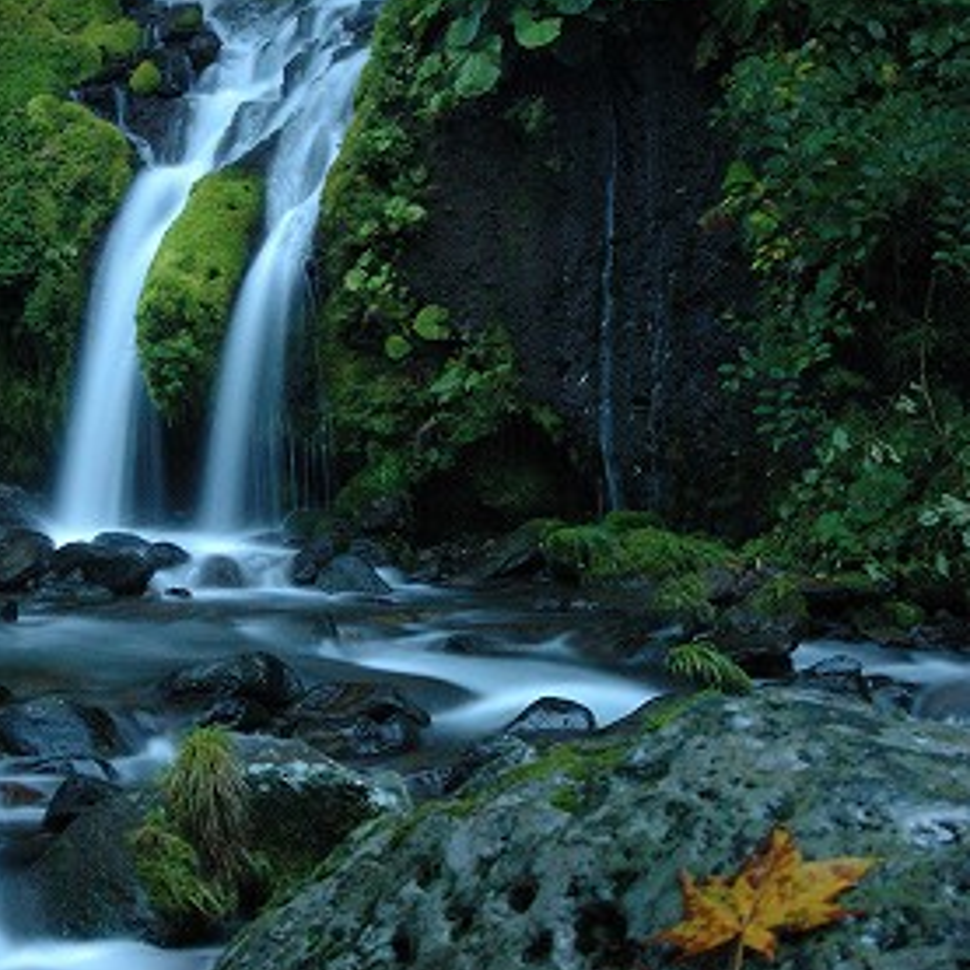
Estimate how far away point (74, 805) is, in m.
5.98
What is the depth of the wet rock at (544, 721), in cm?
691.0
